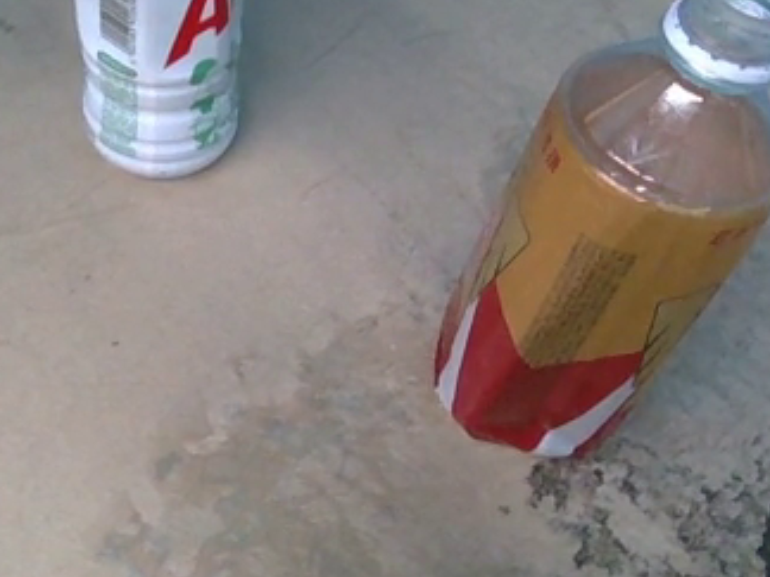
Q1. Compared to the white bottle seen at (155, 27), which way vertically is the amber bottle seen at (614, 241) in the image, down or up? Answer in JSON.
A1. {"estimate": "down"}

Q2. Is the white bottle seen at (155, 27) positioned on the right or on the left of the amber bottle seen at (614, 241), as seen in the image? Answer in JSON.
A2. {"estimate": "left"}

